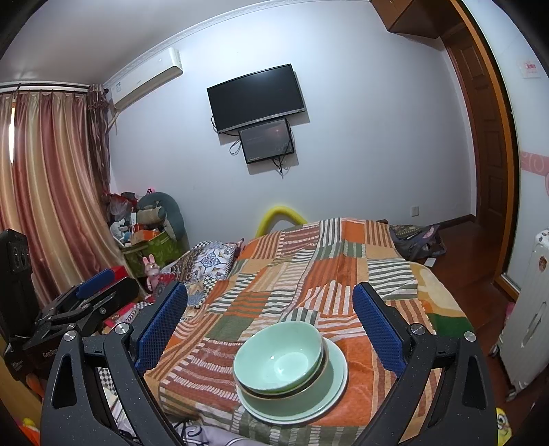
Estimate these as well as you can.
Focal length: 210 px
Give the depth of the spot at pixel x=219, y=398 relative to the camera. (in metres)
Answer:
I'd say 0.286 metres.
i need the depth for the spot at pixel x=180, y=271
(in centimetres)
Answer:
Approximately 107.4 centimetres.
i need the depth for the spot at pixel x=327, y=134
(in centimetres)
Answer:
It's roughly 155.0 centimetres from the lens.
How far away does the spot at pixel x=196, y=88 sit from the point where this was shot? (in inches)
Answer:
Close to 60.2 inches.
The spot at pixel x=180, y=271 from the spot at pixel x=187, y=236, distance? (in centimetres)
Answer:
I get 97.4 centimetres.
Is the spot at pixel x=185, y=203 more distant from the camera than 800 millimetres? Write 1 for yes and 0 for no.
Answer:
1
